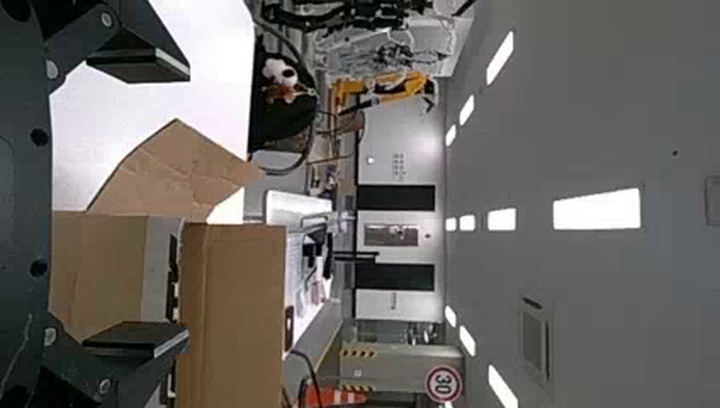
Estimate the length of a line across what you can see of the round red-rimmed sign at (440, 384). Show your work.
Real span ≈ 42.5 cm
Edge pixels: (427, 384), (461, 384)
Span in the image = 461 − 427 = 34 px
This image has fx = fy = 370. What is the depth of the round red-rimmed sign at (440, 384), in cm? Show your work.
Distance from the camera = focal length × real span / span in the image = 370 × 42.5 / 34 = 462.5 cm
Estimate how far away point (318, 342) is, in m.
6.381
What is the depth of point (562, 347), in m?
3.370
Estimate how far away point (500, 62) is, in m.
5.399
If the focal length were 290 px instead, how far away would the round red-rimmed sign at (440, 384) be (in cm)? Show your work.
Distance from the camera = focal length × real span / span in the image = 290 × 42.5 / 34 = 362.5 cm
